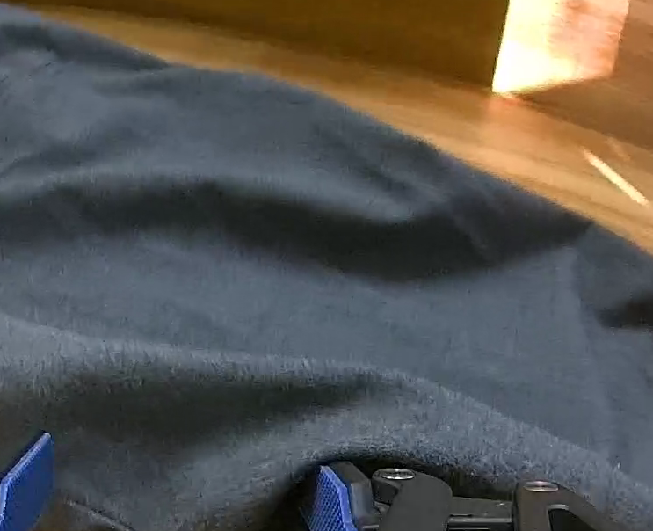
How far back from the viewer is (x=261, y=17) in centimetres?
45.1

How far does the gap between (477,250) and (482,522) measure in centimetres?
16.9

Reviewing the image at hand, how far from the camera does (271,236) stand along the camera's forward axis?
0.23m

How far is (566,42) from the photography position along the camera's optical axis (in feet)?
1.28

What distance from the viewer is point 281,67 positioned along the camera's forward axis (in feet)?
1.42

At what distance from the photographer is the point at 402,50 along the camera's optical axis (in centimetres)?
43.5

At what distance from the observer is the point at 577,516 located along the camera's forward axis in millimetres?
86

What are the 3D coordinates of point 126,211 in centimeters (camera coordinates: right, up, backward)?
(-7.2, 2.0, -22.8)

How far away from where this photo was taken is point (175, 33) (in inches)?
17.97

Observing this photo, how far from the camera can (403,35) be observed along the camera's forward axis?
428 millimetres

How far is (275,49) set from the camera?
45.0 centimetres

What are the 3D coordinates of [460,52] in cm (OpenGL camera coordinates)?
(9.6, 14.3, -42.4)

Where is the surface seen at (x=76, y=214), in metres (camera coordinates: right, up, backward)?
(-0.089, 0.018, -0.223)
